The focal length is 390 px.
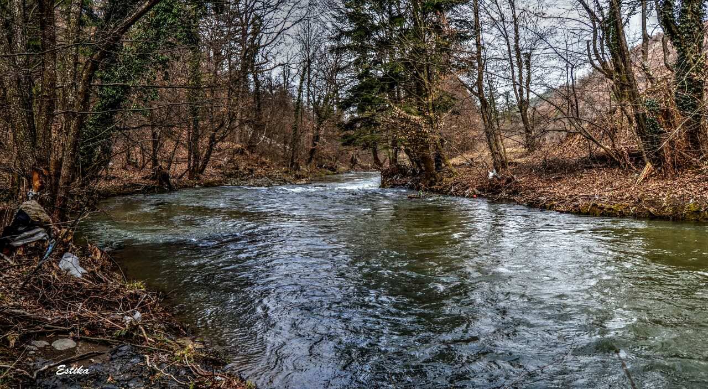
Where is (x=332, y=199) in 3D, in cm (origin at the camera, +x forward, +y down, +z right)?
(1644, 21, -91)

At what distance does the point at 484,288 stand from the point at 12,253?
602 cm

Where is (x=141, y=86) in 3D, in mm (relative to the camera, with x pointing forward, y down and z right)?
(4434, -1220, -2387)

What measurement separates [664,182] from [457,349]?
36.3 ft

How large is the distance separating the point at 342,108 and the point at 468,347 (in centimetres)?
2082

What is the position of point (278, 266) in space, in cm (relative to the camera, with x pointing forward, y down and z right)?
(669, 123, -128)

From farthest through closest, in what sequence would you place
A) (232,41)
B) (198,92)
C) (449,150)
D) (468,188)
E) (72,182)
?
(449,150)
(468,188)
(198,92)
(72,182)
(232,41)

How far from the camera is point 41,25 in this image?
576 centimetres

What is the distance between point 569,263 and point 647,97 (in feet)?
29.0

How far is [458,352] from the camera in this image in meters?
3.76

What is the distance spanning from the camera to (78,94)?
6168 mm

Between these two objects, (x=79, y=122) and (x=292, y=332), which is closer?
(x=292, y=332)

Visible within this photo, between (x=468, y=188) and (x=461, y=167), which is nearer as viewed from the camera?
(x=468, y=188)

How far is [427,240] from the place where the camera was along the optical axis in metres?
8.45

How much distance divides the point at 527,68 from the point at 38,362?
17148 millimetres

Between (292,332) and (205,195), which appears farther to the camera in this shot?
(205,195)

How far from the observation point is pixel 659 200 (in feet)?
33.8

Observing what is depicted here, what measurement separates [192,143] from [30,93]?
1427 cm

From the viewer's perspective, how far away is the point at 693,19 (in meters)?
11.5

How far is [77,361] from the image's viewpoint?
9.65ft

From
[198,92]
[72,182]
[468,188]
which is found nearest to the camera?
[72,182]

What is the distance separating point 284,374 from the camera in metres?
3.45

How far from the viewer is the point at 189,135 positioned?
1967 centimetres
